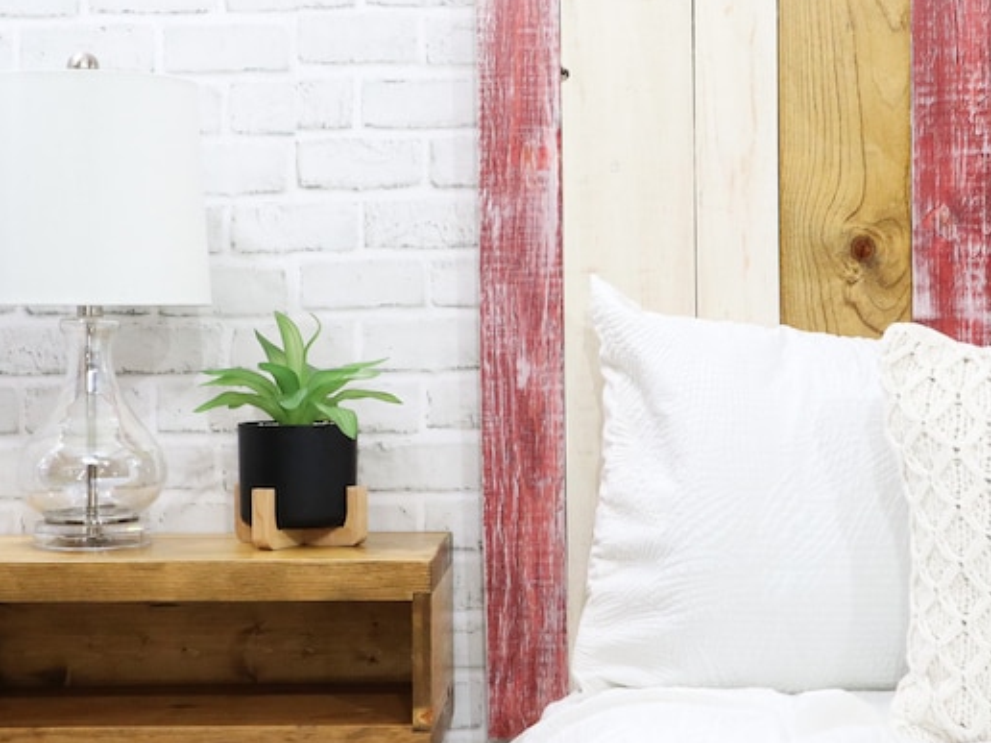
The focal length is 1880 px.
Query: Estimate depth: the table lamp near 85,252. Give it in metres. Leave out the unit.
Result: 1.858
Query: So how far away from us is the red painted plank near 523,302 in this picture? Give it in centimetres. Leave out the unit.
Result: 201.9
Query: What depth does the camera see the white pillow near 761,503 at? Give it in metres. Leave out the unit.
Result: 1.792
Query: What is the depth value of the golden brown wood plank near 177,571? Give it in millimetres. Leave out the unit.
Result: 1869
